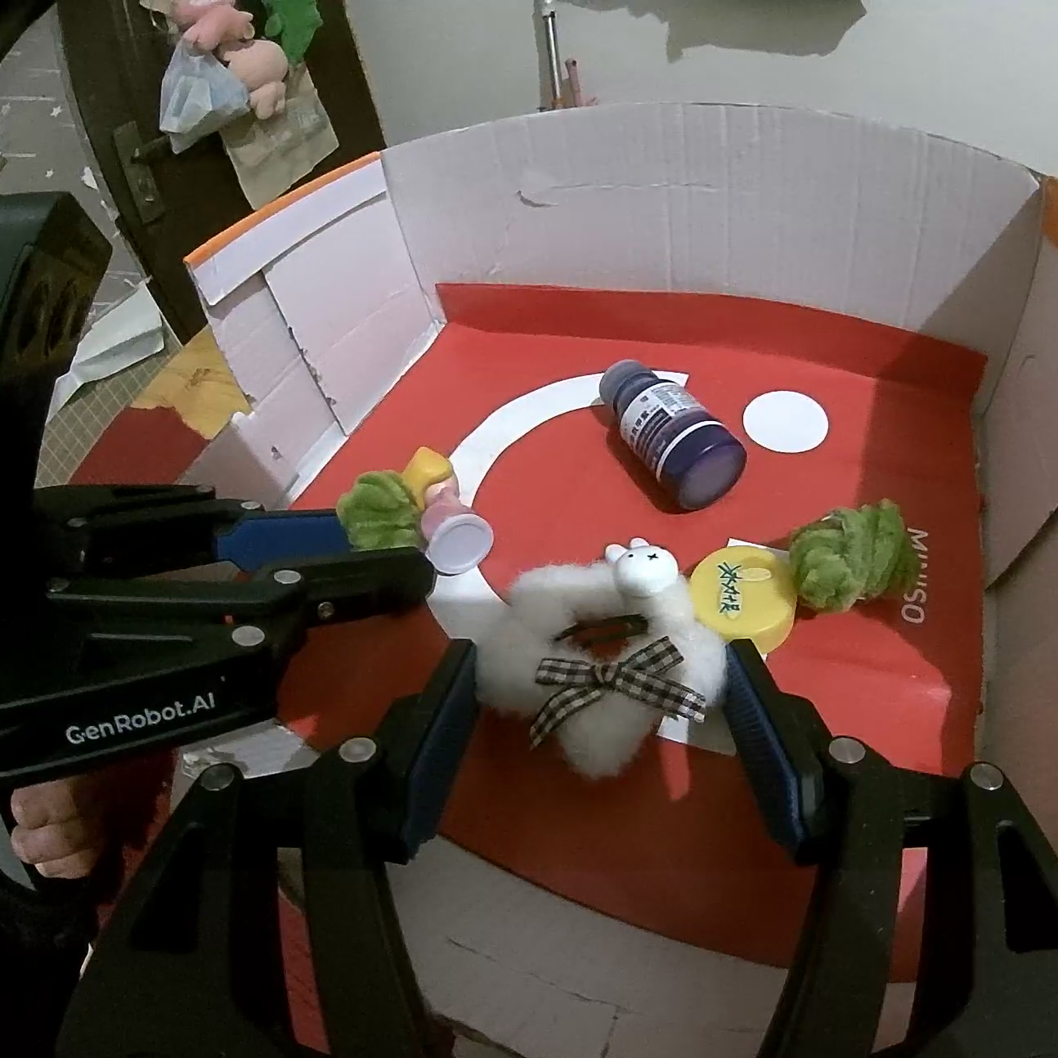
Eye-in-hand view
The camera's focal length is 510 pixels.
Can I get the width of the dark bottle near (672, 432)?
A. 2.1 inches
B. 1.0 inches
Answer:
B
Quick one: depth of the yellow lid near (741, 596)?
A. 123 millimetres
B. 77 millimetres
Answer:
A
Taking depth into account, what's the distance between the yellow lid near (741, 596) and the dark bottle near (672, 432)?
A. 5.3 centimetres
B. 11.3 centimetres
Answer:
A
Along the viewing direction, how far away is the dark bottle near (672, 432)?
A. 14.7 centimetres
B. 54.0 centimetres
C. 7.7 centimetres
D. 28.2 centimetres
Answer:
A
